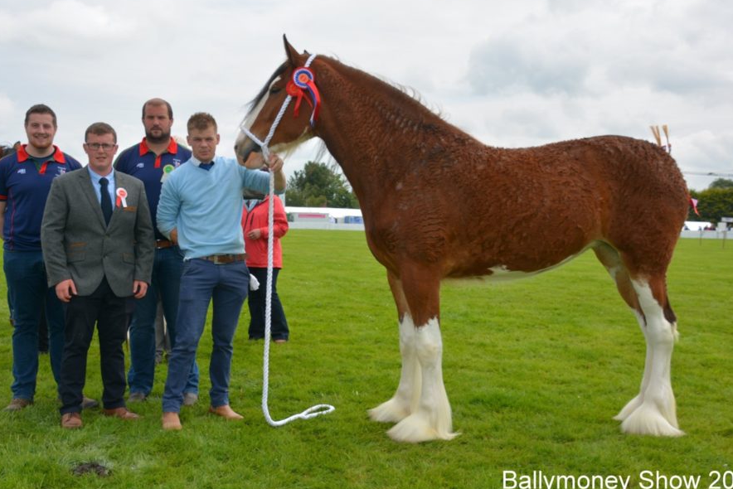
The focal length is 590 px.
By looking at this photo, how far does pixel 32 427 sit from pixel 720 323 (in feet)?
32.4

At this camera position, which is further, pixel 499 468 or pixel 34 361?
pixel 34 361

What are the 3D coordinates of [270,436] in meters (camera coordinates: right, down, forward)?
(-0.75, 1.49, 4.58)

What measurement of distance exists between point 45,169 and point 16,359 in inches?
66.4

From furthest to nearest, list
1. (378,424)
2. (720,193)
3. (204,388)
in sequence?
(720,193), (204,388), (378,424)

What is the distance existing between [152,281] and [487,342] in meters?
4.61

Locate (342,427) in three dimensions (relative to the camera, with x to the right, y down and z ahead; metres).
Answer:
(-0.20, 1.50, 4.81)

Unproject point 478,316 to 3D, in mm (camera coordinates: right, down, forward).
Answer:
(1896, 1209, 9926)

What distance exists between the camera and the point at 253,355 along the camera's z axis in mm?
7280

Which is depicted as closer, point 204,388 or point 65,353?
point 65,353

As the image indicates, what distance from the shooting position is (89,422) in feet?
15.8

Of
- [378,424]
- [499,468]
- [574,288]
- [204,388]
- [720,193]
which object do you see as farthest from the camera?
[720,193]

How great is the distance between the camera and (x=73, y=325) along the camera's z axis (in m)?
4.66

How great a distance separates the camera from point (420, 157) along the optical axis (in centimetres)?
459

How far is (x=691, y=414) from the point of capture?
208 inches

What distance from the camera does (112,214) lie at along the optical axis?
187 inches

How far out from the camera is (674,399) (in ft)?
16.9

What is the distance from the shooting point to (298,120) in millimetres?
4682

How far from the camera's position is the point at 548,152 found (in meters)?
4.83

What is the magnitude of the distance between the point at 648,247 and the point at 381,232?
220 centimetres

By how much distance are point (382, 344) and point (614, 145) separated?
4137 mm

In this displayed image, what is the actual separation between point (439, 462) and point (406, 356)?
103cm

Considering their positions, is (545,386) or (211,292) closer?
(211,292)
